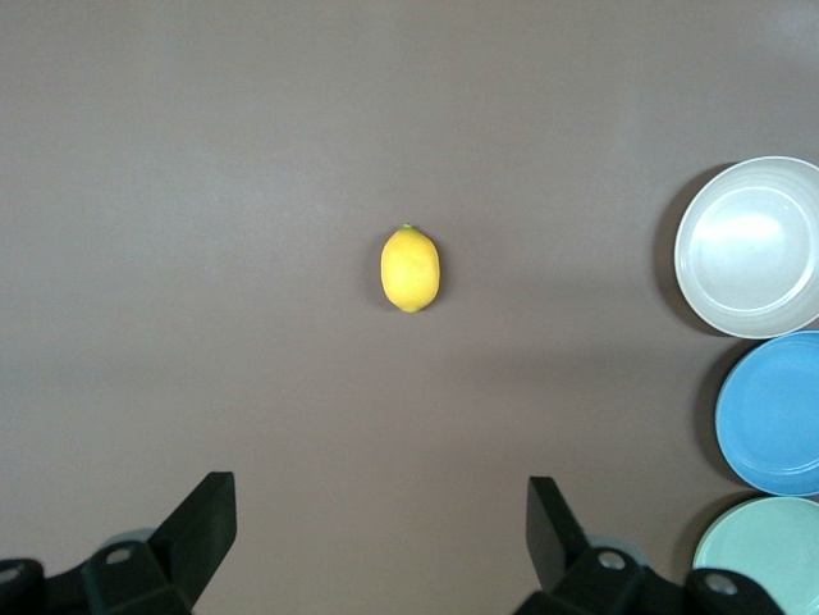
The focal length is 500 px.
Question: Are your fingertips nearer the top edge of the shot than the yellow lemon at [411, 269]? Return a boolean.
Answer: False

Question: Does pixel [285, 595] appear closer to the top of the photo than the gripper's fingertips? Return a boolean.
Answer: False

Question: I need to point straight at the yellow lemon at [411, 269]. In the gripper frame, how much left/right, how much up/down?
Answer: 0.7 cm to the right and 7.6 cm up

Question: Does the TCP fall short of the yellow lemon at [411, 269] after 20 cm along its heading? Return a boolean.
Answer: True

